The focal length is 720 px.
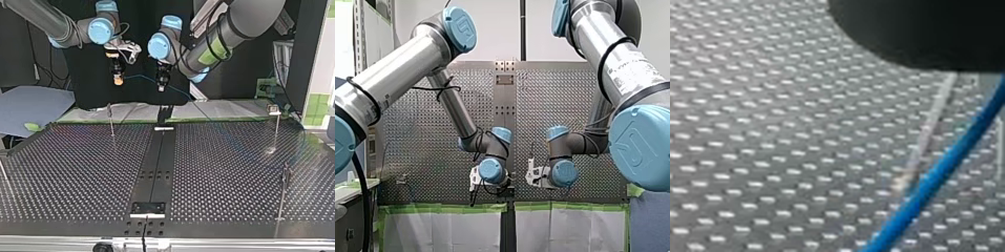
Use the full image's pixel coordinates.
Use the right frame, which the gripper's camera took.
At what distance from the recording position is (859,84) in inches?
23.02

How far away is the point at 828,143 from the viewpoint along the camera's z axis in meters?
0.513

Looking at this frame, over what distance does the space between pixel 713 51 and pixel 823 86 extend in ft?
0.275

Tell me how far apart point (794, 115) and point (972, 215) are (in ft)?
0.477

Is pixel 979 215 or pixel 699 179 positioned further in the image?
pixel 979 215

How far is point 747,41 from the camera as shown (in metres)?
0.592

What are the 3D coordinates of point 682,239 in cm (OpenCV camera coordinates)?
(-8.1, 6.1, 41.3)

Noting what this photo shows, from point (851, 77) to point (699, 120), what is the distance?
140 mm

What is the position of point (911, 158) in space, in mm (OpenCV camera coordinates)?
(52, 23, 521)

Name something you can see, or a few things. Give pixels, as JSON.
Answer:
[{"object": "blue cable", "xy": [880, 245]}]

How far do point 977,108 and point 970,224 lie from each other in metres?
0.151

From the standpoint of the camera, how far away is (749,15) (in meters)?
0.625

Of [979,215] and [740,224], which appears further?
[979,215]

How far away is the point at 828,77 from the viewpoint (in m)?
0.582

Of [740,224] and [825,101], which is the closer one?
[740,224]

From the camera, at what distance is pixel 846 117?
1.777 feet

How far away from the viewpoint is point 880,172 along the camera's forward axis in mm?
500

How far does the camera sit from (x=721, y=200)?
443mm
